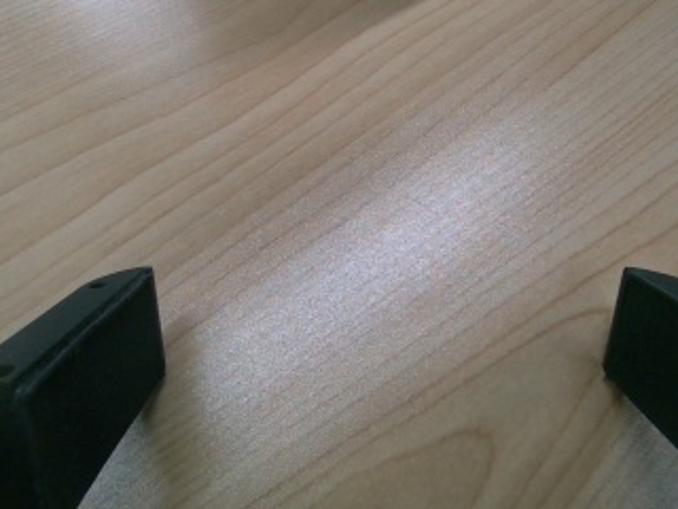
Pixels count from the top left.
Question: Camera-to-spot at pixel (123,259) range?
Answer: 0.111 m

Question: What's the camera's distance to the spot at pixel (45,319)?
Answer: 0.066 m

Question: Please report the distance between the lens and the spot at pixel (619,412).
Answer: 0.093 m

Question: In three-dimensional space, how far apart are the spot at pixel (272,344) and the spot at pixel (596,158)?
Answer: 0.097 m

